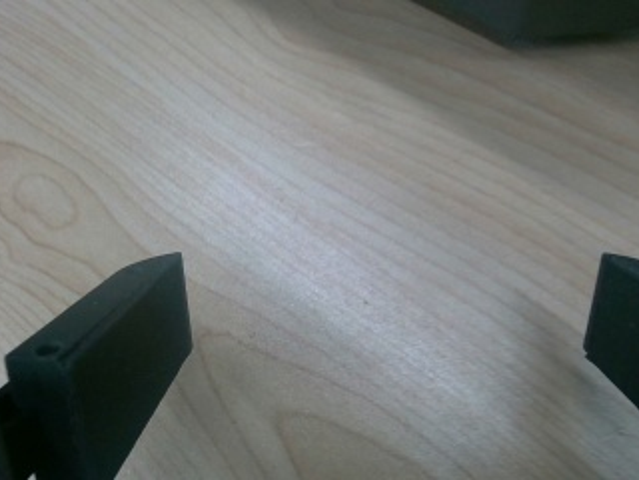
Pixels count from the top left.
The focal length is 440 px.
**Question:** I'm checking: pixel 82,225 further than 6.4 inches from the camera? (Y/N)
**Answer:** N.

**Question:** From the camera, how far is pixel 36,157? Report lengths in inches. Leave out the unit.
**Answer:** 4.7

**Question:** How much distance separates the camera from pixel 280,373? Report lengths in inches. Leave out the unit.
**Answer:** 3.6

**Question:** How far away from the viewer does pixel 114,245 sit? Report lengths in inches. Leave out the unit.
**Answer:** 4.2

